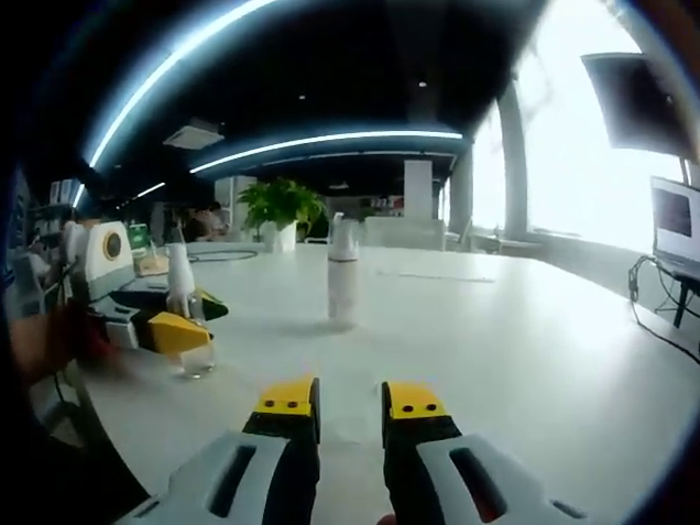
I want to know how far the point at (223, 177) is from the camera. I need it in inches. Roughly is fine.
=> 189 in
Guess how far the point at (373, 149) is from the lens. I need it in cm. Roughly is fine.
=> 441 cm
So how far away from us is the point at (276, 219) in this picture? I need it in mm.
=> 881 mm
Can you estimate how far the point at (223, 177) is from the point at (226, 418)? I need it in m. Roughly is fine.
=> 5.96 m
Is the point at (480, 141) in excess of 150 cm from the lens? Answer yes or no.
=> yes
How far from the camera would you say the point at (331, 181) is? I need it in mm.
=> 5197 mm
